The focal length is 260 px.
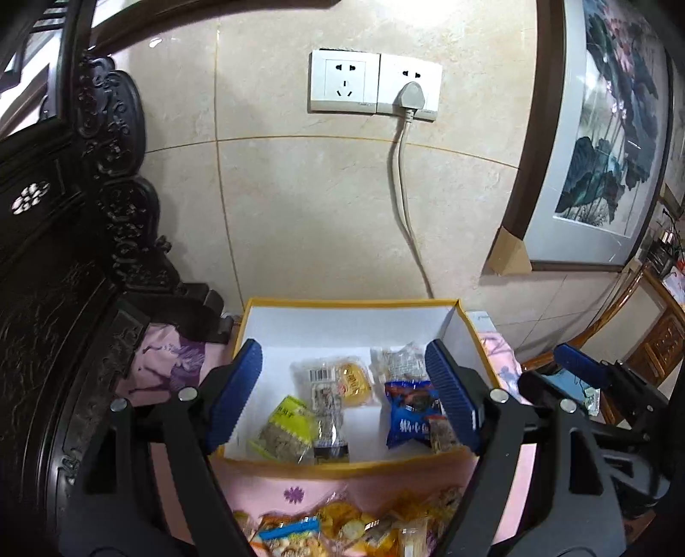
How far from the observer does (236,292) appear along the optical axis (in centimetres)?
46.7

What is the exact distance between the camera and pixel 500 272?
1.399 feet

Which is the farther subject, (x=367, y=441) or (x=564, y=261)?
(x=564, y=261)

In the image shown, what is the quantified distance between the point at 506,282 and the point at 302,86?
1.785ft

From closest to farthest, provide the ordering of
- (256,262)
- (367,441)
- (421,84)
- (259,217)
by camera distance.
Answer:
(421,84), (367,441), (259,217), (256,262)

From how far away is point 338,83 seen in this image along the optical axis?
0.880 feet

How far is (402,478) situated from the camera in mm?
269

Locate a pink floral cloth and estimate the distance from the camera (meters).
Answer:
(274, 484), 0.252 meters

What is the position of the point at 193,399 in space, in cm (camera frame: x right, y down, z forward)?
(-4.9, 4.1, 6.9)

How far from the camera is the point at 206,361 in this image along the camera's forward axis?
39.4 cm

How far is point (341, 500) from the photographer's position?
24.3 cm

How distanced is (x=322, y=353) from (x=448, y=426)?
0.237m

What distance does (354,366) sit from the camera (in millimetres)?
383

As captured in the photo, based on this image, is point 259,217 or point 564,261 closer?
point 259,217

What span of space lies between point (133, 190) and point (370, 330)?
1.323ft

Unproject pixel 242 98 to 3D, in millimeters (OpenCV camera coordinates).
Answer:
(-130, -227, 271)

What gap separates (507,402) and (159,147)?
1.499ft

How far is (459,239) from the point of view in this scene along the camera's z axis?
0.430 m

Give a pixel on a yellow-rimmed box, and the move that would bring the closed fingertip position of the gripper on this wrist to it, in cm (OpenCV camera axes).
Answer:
(343, 467), offset (0.1, 14.1, 6.1)
